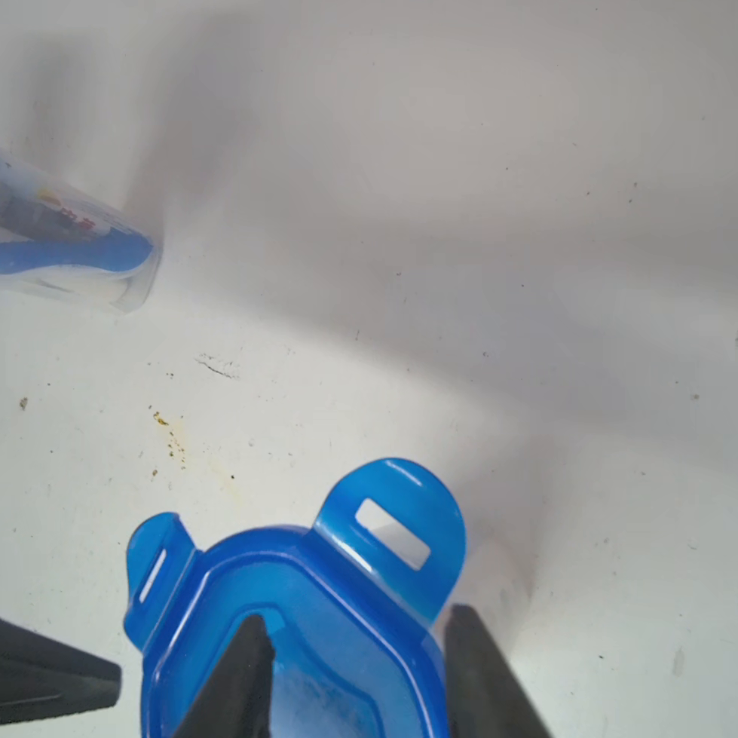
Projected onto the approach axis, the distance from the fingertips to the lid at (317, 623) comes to 14 millimeters.
